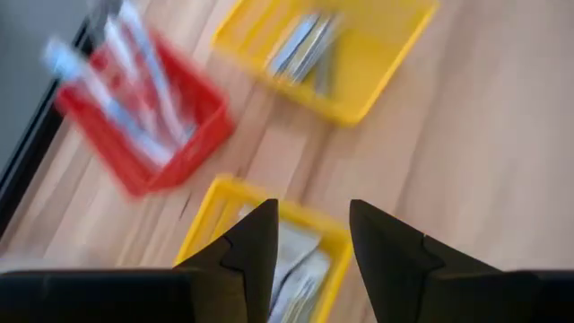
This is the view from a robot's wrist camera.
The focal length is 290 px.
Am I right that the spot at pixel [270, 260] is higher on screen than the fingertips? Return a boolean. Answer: False.
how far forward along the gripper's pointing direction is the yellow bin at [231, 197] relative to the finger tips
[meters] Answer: 0.103 m forward.
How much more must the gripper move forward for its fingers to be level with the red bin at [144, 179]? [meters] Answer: Estimated 0.131 m.
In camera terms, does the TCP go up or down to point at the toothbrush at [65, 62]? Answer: Go up.
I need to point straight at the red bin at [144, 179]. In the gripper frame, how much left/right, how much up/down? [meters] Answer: To center the red bin at [144, 179] on the tool axis, the gripper moves 0.134 m to the left and 0.041 m down.
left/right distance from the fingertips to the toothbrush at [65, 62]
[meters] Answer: About 0.216 m to the left.
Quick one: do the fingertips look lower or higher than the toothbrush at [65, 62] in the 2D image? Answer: In the 2D image, the fingertips appear lower than the toothbrush at [65, 62].
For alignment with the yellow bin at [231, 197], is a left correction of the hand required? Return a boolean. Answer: True
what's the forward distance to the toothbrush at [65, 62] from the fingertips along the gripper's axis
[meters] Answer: Close to 0.181 m.
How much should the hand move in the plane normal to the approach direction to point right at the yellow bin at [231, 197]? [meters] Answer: It's 0.054 m to the left and 0.044 m down.
